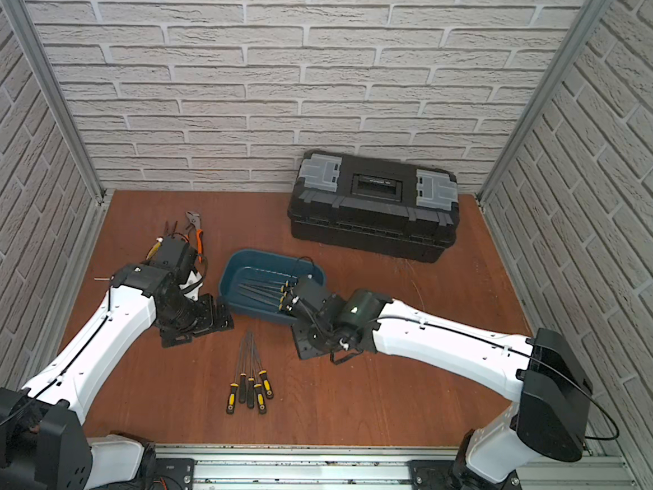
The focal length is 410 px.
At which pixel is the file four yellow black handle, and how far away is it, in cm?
(261, 402), 83.7 cm
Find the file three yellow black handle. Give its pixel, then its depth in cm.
(250, 383), 86.7 cm
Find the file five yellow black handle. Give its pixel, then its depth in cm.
(267, 388), 85.6 cm
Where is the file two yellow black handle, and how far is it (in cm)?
(242, 378), 87.2 cm
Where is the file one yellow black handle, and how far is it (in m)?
(231, 408), 0.831 m
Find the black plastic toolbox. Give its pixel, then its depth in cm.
(382, 208), 97.2 cm
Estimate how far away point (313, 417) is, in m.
0.832
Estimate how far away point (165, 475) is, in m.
0.756
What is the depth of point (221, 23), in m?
0.884
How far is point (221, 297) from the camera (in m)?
0.760
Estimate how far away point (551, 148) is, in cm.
98.8
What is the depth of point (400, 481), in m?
0.772
